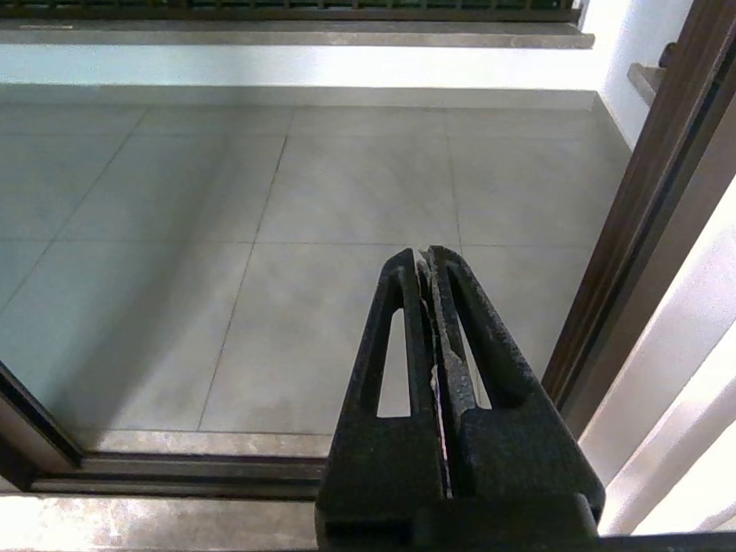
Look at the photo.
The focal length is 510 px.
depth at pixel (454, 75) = 2.02m.
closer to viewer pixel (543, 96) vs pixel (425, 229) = Pixel (425, 229).
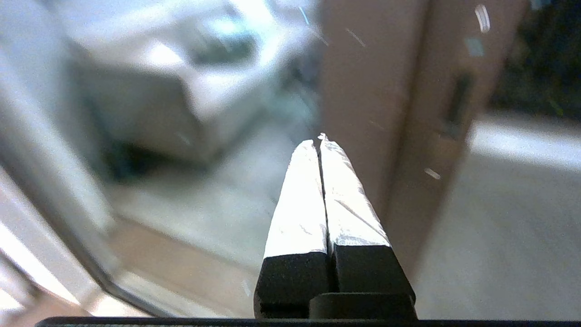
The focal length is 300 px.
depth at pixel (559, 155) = 1.74m.
